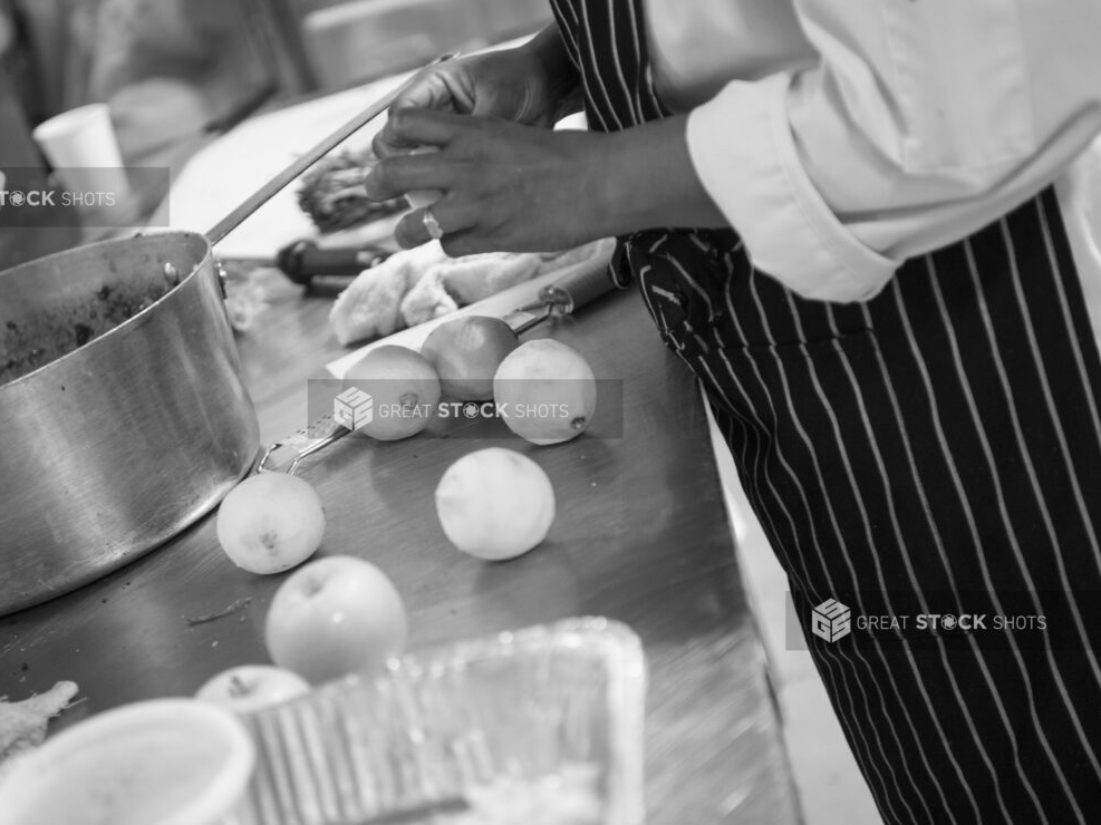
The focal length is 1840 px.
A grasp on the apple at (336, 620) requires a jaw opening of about 3 inches.
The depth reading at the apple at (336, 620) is 34 inches.
